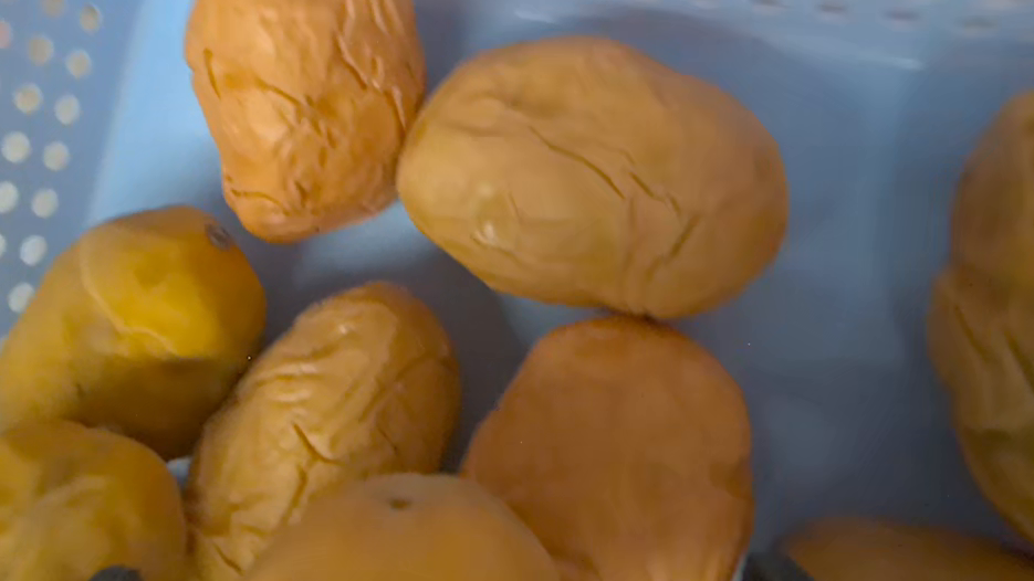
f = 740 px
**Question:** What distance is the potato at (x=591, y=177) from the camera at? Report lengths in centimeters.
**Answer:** 16.1 cm from the camera.

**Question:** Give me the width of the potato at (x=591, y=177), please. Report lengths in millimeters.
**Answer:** Something like 56 mm.

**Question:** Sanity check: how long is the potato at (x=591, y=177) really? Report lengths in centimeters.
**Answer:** close to 8.6 cm

